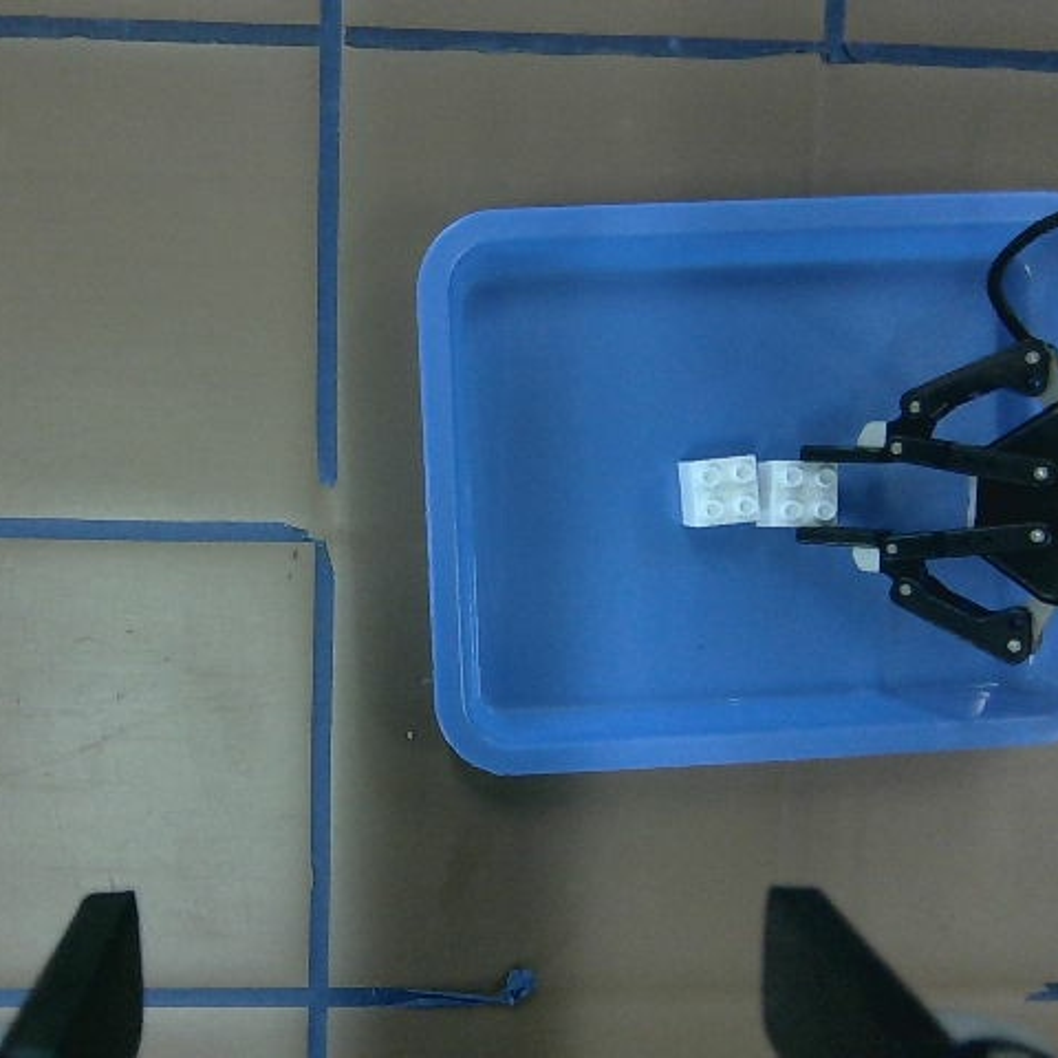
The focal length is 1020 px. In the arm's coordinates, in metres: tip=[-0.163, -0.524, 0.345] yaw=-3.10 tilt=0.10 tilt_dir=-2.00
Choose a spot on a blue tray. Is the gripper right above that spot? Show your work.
Blue tray: at (609, 342)
Going straight down, the gripper lands at: (378, 628)
Error right in the picture ≈ 0.117 m
Error up in the picture ≈ 0.140 m
Picture right, in the arm's axes = (cos(yaw), sin(yaw)) = (cos(-3.10), sin(-3.10)) = (-0.999, -0.042)
Picture up, in the arm's axes = (-sin(yaw), cos(yaw)) = (0.042, -0.999)
Move = error right * picture right + error up * picture up = 0.117 * (-0.999, -0.042) + 0.140 * (0.042, -0.999) = (-0.111, -0.145) m
New position = tip + move = (-0.163, -0.524) + (-0.111, -0.145) = (-0.274, -0.669) m
Length of the move = sqrt((-0.111)^2 + (-0.145)^2) = 0.183 m
Lined up (within 0.02 m)? 0.183 >= 0.02, so no
